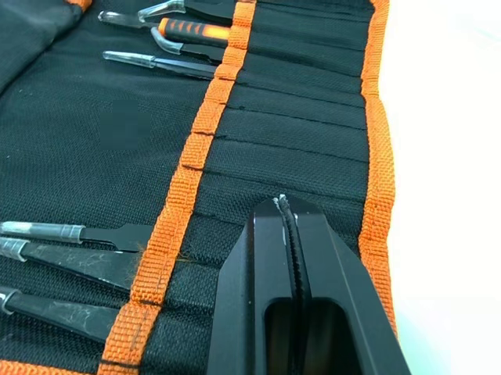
Input: How long is the orange-and-black ribbed grip located at 178,30 in reality (centimeters)? Roughly is fine.
Output: approximately 4 centimetres
Input: Which has the larger distance to the camera, the orange edging located at 380,198 or the orange-and-black ribbed grip located at 178,30?
Output: the orange-and-black ribbed grip
